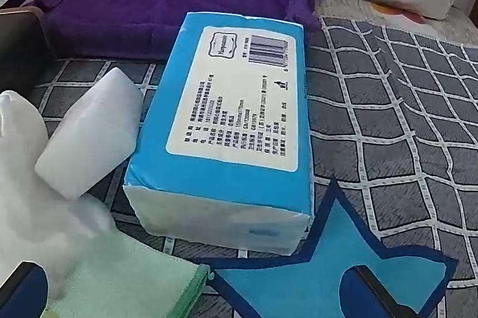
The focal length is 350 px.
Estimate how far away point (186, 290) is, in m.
0.165
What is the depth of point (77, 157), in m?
0.164
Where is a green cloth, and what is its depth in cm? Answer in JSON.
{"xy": [129, 295], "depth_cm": 15.7}
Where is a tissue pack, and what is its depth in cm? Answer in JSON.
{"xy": [219, 171], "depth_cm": 15.9}
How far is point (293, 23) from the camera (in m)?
0.232
